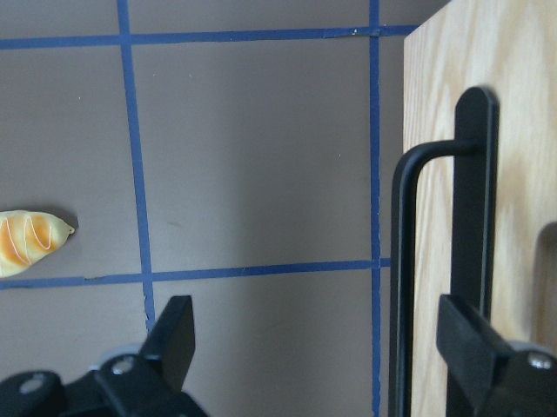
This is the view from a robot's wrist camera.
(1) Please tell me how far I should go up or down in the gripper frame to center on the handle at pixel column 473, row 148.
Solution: It's 5.9 cm up in the gripper's frame.
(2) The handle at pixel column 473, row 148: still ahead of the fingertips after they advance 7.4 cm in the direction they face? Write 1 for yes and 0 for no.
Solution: 0
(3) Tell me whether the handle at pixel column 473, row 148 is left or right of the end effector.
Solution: Pretty sure it's right.
